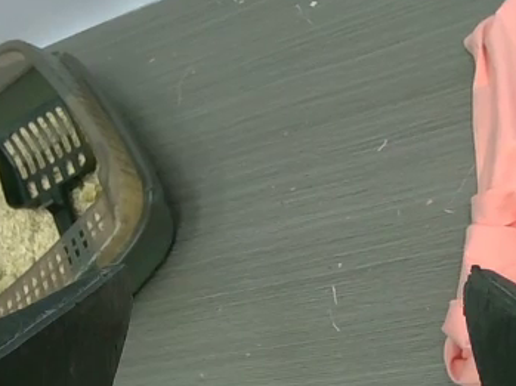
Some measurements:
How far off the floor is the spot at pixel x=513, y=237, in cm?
3.4 cm
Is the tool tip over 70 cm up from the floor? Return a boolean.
false
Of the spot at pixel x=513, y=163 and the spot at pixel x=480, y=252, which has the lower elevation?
the spot at pixel x=480, y=252
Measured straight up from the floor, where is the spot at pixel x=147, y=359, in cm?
0.0 cm
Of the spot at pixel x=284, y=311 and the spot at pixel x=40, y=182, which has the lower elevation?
the spot at pixel x=284, y=311
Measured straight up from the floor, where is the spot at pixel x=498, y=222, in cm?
3.7 cm
